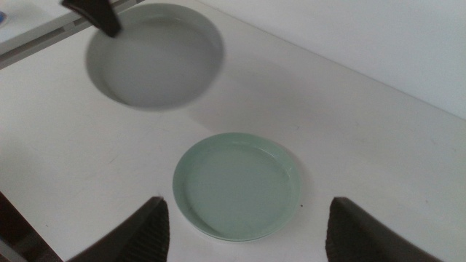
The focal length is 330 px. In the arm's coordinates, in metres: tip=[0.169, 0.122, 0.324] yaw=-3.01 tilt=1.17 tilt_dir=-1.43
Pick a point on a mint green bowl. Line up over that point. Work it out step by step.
Mint green bowl: pixel (237, 185)
Where the gripper would land: below the image
Gap right in the image ~ -0.003 m
Gap up in the image ~ 0.238 m
Image right, in the arm's axes = (cos(yaw), sin(yaw)) = (cos(-3.01), sin(-3.01)) = (-0.991, -0.131)
Image up, in the arm's axes = (-sin(yaw), cos(yaw)) = (0.131, -0.991)
Move = gap right * image right + gap up * image up = -0.003 * (-0.991, -0.131) + 0.238 * (0.131, -0.991) = (0.034, -0.235) m
New position = tip + move = (0.169, 0.122) + (0.034, -0.235) = (0.203, -0.113) m
Distance to move = sqrt(0.034**2 + (-0.235)**2) = 0.237 m
Lined up to begin with (within 0.02 m)? 0.237 >= 0.02, so no
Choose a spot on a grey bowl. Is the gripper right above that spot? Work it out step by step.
Grey bowl: pixel (152, 62)
Where the gripper would land: below the image
Gap right in the image ~ -0.117 m
Gap up in the image ~ 0.325 m
Image right, in the arm's axes = (cos(yaw), sin(yaw)) = (cos(-3.01), sin(-3.01)) = (-0.991, -0.131)
Image up, in the arm's axes = (-sin(yaw), cos(yaw)) = (0.131, -0.991)
Move = gap right * image right + gap up * image up = -0.117 * (-0.991, -0.131) + 0.325 * (0.131, -0.991) = (0.159, -0.307) m
New position = tip + move = (0.169, 0.122) + (0.159, -0.307) = (0.328, -0.185) m
Distance to move = sqrt(0.159**2 + (-0.307)**2) = 0.346 m
Lined up (within 0.02 m)? 0.346 >= 0.02, so no
